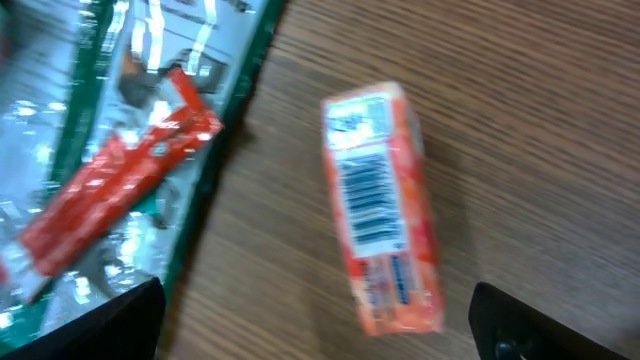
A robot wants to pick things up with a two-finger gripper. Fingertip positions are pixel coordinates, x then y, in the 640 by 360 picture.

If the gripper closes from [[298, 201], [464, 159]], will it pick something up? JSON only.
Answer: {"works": true}

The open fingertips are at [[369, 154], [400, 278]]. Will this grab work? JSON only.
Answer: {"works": false, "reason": "too_narrow"}

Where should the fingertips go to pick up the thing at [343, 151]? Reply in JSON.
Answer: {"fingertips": [[318, 212], [451, 185]]}

